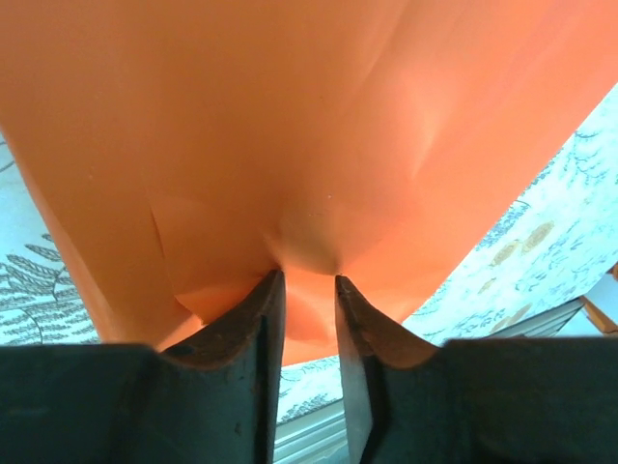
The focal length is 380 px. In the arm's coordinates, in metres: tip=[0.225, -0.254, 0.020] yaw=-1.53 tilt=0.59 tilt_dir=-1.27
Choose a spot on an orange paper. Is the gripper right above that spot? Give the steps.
Orange paper: pixel (203, 145)
Where the gripper would land: (298, 268)
Gap right in the image ~ -0.027 m
Gap up in the image ~ 0.063 m
Image right, in the arm's axes = (cos(yaw), sin(yaw)) = (cos(-1.53), sin(-1.53)) = (0.041, -0.999)
Image up, in the arm's axes = (-sin(yaw), cos(yaw)) = (0.999, 0.041)
Move = gap right * image right + gap up * image up = -0.027 * (0.041, -0.999) + 0.063 * (0.999, 0.041) = (0.062, 0.030) m
Goal = tip + move = (0.225, -0.254) + (0.062, 0.030) = (0.287, -0.224) m
Distance to move = sqrt(0.062**2 + 0.030**2) = 0.069 m
Lined up (within 0.02 m)? 0.069 >= 0.02, so no
